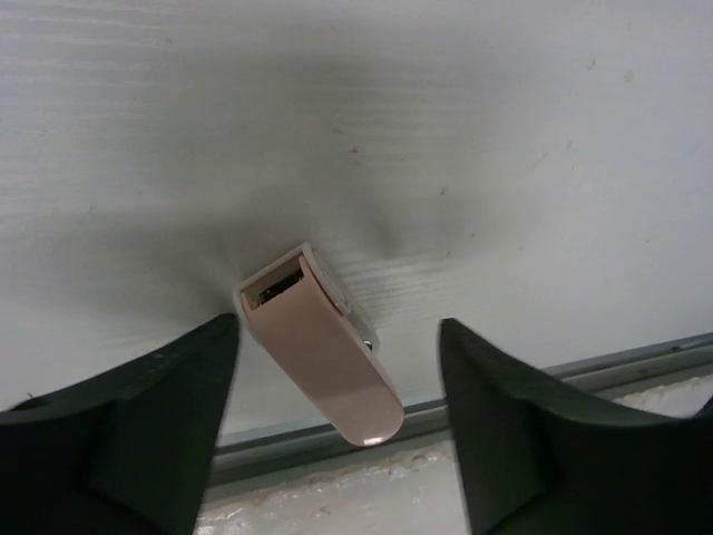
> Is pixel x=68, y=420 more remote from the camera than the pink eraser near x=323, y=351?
Nope
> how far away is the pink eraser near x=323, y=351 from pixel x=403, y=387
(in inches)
Around 3.4 inches
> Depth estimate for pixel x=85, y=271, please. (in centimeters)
Around 12.1 centimeters
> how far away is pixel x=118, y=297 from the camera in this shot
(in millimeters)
Around 129 millimeters
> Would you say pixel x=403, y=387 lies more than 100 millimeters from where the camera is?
Yep
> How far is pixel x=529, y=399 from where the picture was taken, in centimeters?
Around 7.8 centimeters
